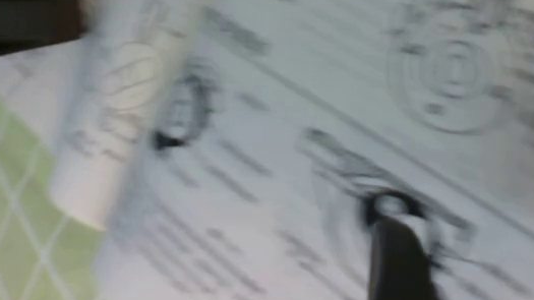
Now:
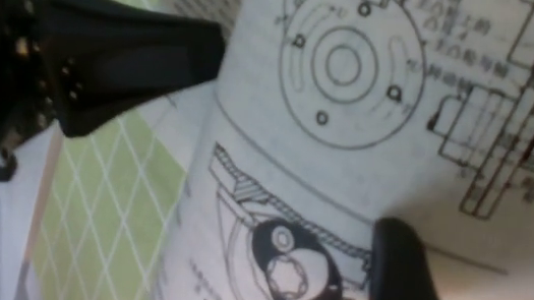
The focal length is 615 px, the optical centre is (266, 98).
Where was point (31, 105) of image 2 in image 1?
out of view
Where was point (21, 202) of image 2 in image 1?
out of view
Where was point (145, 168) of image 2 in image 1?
out of view
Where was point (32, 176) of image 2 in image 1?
out of view
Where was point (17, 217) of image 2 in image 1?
out of view
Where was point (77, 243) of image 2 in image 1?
out of view
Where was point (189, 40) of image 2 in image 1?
[50, 2]
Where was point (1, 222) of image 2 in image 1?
out of view
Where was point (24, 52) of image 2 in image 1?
out of view
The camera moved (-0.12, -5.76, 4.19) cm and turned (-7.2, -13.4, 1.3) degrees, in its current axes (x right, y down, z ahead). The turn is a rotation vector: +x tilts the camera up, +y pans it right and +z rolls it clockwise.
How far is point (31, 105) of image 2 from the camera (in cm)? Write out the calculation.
Match in image 1: out of view, so can't triangulate
Depth by eye: about 26.6 cm
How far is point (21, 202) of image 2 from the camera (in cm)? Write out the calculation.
Match in image 1: out of view, so can't triangulate
Depth by eye: about 65.2 cm
